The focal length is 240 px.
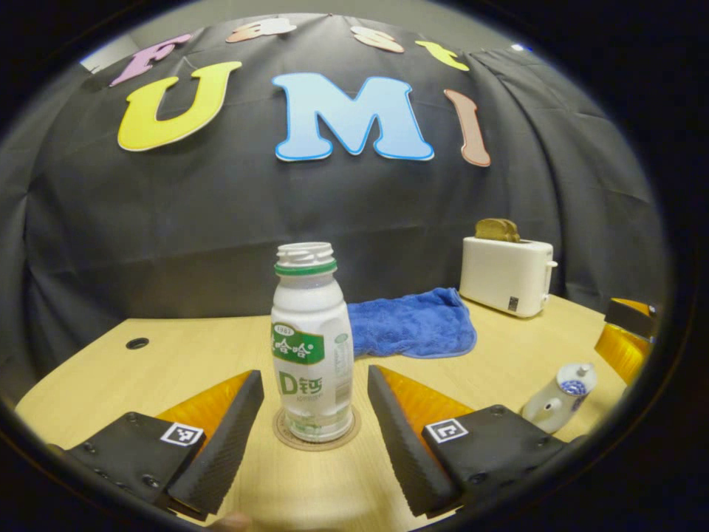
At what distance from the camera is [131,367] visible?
0.233 m

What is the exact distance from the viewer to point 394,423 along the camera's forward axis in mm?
78

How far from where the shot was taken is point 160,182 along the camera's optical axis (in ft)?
1.125

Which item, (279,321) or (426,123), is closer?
(279,321)

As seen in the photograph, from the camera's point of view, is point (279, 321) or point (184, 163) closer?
point (279, 321)

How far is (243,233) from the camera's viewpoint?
425 millimetres

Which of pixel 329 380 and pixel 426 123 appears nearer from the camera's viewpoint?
pixel 329 380

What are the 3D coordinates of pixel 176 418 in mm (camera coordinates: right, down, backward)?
(-72, 77, -59)

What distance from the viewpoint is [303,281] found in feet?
0.448

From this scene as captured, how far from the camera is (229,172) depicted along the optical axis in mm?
390

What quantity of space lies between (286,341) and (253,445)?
0.537 ft

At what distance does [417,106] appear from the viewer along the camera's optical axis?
0.484 metres

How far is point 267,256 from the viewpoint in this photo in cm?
45.0

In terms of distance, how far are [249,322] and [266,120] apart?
1.666 feet

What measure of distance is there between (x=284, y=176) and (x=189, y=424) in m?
0.469

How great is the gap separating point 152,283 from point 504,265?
2.656 ft

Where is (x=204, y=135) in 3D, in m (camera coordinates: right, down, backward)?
(-0.297, -0.322, -0.352)
